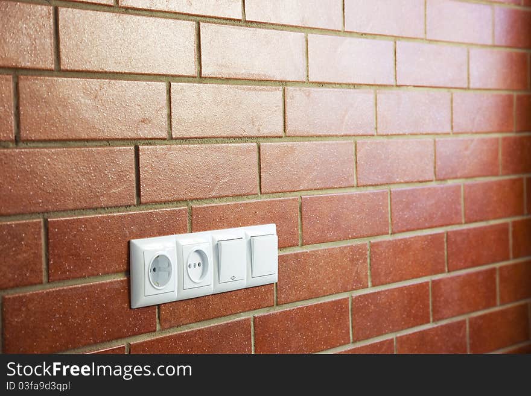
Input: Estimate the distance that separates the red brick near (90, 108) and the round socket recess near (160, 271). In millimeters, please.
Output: Around 217 mm
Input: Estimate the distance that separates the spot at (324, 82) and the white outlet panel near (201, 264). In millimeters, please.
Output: Around 318 mm
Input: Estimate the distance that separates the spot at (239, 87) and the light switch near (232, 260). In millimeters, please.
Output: Around 227 mm
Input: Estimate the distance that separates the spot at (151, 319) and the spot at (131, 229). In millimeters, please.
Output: Around 116 mm
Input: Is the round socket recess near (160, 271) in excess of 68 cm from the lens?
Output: Yep
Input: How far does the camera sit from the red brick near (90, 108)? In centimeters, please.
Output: Around 102.8 cm
